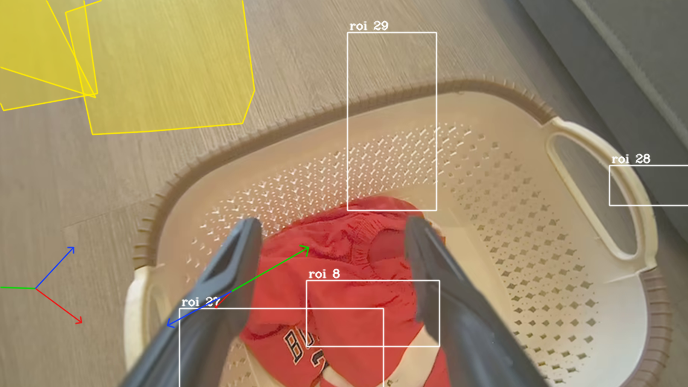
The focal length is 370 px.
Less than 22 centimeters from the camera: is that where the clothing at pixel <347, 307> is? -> Nope
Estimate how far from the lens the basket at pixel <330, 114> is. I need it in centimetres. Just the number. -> 24.3
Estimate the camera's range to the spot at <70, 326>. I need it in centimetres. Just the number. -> 33.4
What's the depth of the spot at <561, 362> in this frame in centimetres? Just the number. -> 26.9
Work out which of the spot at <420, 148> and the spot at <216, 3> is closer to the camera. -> spot at <420, 148>
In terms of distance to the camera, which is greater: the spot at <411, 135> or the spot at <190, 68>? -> spot at <190, 68>
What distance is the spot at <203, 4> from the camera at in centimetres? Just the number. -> 47.8
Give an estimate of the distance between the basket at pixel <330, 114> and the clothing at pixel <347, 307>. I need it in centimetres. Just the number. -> 15.7
